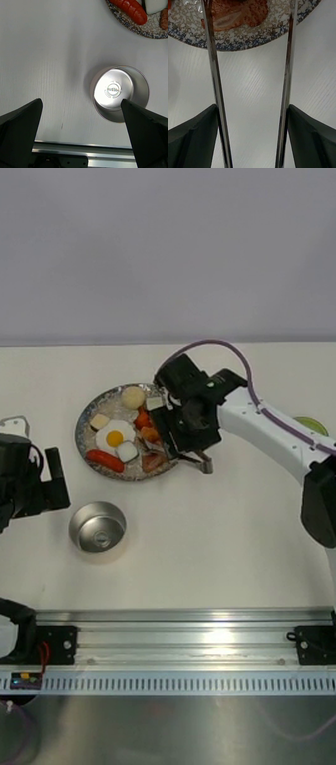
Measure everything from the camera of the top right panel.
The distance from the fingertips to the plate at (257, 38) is 4in.
